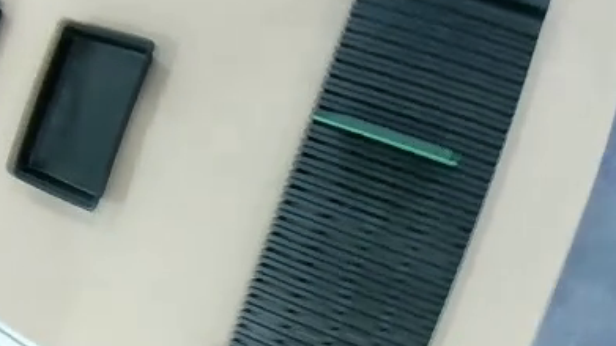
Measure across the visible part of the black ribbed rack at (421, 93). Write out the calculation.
True span ≈ 17.3 cm
Edges: (294, 169), (470, 232)
Span in pixels = sqrt((470 - 294)^2 + (232 - 169)^2) = 187 px
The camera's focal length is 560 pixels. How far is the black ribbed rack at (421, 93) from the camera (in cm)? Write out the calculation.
Depth = focal length * true span / span in pixels = 560 * 17.3 / 187 = 51.8 cm
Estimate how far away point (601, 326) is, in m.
1.334
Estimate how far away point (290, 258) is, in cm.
52.6
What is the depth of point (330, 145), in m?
0.522
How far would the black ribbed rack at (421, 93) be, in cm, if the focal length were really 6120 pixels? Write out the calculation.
Depth = focal length * true span / span in pixels = 6120 * 17.3 / 187 = 566.2 cm
